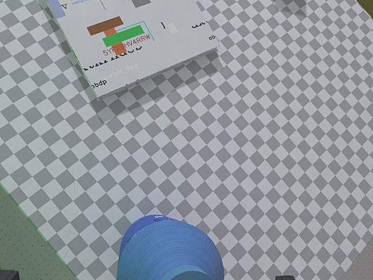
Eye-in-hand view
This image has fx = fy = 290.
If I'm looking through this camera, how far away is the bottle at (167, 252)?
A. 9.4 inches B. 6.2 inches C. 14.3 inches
B

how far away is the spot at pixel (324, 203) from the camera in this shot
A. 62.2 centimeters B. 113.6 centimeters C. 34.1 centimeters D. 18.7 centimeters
C

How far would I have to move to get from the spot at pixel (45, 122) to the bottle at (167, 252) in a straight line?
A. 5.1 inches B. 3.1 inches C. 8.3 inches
C

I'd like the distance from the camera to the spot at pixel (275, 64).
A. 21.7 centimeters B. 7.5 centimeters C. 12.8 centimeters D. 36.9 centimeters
D

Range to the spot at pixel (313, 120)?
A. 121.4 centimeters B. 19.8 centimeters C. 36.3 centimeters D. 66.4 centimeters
C

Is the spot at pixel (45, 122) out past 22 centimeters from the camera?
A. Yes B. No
A

